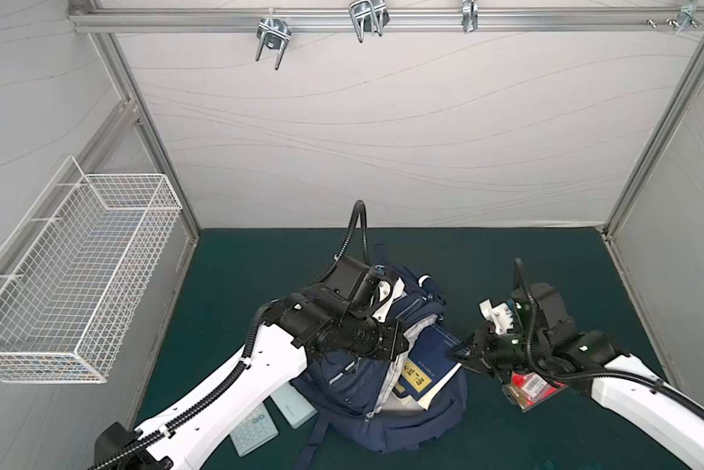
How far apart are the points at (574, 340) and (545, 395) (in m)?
0.327
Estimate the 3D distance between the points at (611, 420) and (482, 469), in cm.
35.4
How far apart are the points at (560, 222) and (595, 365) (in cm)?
78.8
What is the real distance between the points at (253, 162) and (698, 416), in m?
1.015
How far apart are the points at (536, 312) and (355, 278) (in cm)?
25.9
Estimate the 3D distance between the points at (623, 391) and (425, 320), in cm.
33.2
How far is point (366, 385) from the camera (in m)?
0.776
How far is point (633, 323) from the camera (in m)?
1.067
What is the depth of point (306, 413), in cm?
88.2
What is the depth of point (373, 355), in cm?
66.8
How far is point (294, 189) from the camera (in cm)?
116.8
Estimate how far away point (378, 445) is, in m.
0.754
